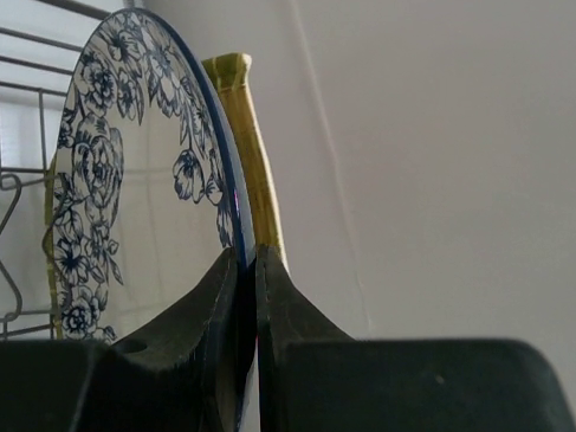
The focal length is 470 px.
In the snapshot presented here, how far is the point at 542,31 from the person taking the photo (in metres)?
0.252

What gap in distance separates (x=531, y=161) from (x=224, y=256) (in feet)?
0.708

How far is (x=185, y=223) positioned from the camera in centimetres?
19.2

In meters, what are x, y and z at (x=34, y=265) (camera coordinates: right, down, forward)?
(-0.187, 0.037, 0.337)

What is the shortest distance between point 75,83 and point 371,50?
7.69 inches

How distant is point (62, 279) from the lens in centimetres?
27.3

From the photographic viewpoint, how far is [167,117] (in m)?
0.194

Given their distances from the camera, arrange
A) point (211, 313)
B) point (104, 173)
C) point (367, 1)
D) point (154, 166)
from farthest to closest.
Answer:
1. point (367, 1)
2. point (104, 173)
3. point (154, 166)
4. point (211, 313)

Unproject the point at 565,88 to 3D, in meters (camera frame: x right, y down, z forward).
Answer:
(0.148, -0.068, 0.251)

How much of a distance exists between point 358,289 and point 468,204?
0.115 m

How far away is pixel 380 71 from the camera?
323mm

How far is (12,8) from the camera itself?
0.350 m

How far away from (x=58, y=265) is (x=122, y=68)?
131 mm

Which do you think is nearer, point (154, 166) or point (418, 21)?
point (154, 166)

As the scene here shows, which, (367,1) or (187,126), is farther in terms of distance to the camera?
(367,1)

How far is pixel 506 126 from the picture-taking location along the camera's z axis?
275 mm

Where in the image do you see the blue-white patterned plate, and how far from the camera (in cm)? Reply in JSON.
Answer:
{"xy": [123, 204], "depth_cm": 23.0}

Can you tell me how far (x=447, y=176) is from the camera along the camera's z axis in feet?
1.010
